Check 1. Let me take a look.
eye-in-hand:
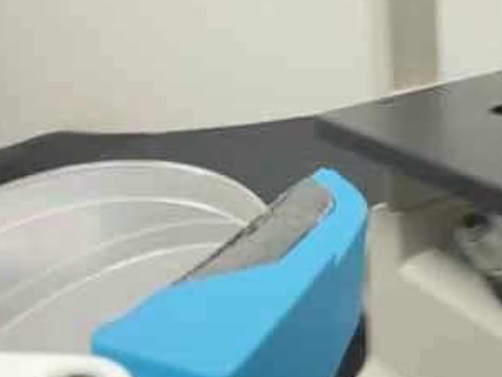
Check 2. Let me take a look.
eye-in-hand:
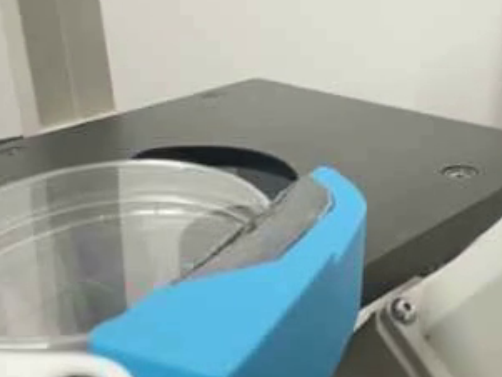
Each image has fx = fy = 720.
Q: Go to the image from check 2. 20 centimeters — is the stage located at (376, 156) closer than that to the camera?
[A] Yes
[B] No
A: [B] No
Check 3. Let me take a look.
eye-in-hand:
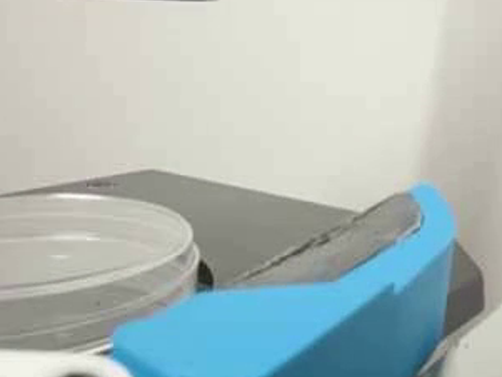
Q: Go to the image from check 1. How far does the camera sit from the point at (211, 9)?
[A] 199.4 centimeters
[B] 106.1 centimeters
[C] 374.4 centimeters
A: [B] 106.1 centimeters
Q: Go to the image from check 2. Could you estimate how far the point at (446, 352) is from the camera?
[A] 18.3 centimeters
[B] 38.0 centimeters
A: [A] 18.3 centimeters
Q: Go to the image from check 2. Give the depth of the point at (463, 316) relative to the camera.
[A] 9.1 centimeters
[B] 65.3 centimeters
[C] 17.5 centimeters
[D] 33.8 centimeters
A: [C] 17.5 centimeters
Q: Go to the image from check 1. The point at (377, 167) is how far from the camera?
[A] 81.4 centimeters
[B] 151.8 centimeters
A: [A] 81.4 centimeters
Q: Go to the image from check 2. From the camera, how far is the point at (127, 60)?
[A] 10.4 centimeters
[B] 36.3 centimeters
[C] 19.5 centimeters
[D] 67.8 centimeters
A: [D] 67.8 centimeters
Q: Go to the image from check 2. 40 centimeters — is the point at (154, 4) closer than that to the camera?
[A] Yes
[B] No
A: [B] No
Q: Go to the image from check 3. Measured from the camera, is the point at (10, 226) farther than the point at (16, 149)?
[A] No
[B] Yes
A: [A] No
